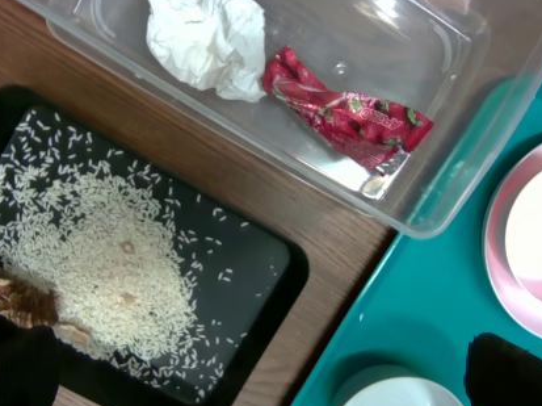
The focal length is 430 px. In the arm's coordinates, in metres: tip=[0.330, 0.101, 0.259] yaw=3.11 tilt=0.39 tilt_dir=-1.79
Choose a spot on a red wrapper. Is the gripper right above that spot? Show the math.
Red wrapper: at (370, 126)
Going straight down, the gripper lands at: (238, 216)
Error right in the picture ≈ 0.093 m
Error up in the picture ≈ 0.071 m
Picture right, in the arm's axes = (cos(yaw), sin(yaw)) = (cos(3.11), sin(3.11)) = (-1.000, 0.032)
Picture up, in the arm's axes = (-sin(yaw), cos(yaw)) = (-0.032, -1.000)
Move = error right · picture right + error up · picture up = 0.093 · (-1.000, 0.032) + 0.071 · (-0.032, -1.000) = (-0.095, -0.068) m
Target = tip + move = (0.330, 0.101) + (-0.095, -0.068) = (0.235, 0.033) m
Distance to move = √((-0.095)² + (-0.068)²) = 0.117 m
Lined up (within 0.02 m)? 0.117 ≥ 0.02, so no
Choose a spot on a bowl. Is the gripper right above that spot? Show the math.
Bowl: at (390, 402)
Going straight down, the gripper lands at: (238, 216)
Error right in the picture ≈ 0.135 m
Error up in the picture ≈ -0.164 m
Picture right, in the arm's axes = (cos(yaw), sin(yaw)) = (cos(3.11), sin(3.11)) = (-1.000, 0.032)
Picture up, in the arm's axes = (-sin(yaw), cos(yaw)) = (-0.032, -1.000)
Move = error right · picture right + error up · picture up = 0.135 · (-1.000, 0.032) + (-0.164) · (-0.032, -1.000) = (-0.130, 0.168) m
Target = tip + move = (0.330, 0.101) + (-0.130, 0.168) = (0.200, 0.269) m
Distance to move = √((-0.130)² + 0.168²) = 0.212 m
Lined up (within 0.02 m)? 0.212 ≥ 0.02, so no
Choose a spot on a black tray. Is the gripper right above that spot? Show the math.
Black tray: at (251, 304)
Going straight down, the gripper lands at: (238, 216)
Error right in the picture ≈ 0.011 m
Error up in the picture ≈ -0.076 m
Picture right, in the arm's axes = (cos(yaw), sin(yaw)) = (cos(3.11), sin(3.11)) = (-1.000, 0.032)
Picture up, in the arm's axes = (-sin(yaw), cos(yaw)) = (-0.032, -1.000)
Move = error right · picture right + error up · picture up = 0.011 · (-1.000, 0.032) + (-0.076) · (-0.032, -1.000) = (-0.009, 0.076) m
Target = tip + move = (0.330, 0.101) + (-0.009, 0.076) = (0.321, 0.177) m
Distance to move = √((-0.009)² + 0.076²) = 0.077 m
Lined up (within 0.02 m)? 0.077 ≥ 0.02, so no
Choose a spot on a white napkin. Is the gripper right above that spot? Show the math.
White napkin: at (206, 15)
Going straight down, the gripper lands at: (238, 216)
Error right in the picture ≈ -0.025 m
Error up in the picture ≈ 0.149 m
Picture right, in the arm's axes = (cos(yaw), sin(yaw)) = (cos(3.11), sin(3.11)) = (-1.000, 0.032)
Picture up, in the arm's axes = (-sin(yaw), cos(yaw)) = (-0.032, -1.000)
Move = error right · picture right + error up · picture up = -0.025 · (-1.000, 0.032) + 0.149 · (-0.032, -1.000) = (0.020, -0.150) m
Target = tip + move = (0.330, 0.101) + (0.020, -0.150) = (0.350, -0.049) m
Distance to move = √(0.020² + (-0.150)²) = 0.151 m
Lined up (within 0.02 m)? 0.151 ≥ 0.02, so no
